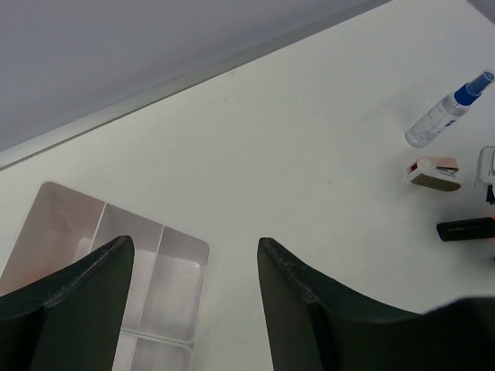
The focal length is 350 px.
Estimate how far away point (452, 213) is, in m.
0.460
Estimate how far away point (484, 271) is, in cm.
43.3
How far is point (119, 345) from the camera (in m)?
0.352
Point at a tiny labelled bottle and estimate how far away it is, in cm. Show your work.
Pixel: (455, 106)
Edge pixels: (444, 99), (460, 117)
Apparent size = sqrt((460 - 444)^2 + (117 - 99)^2) = 24 px
Real size ≈ 2.9 cm
Distance from the camera = focal length * real size / apparent size = 350 * 2.9 / 24 = 42.3 cm
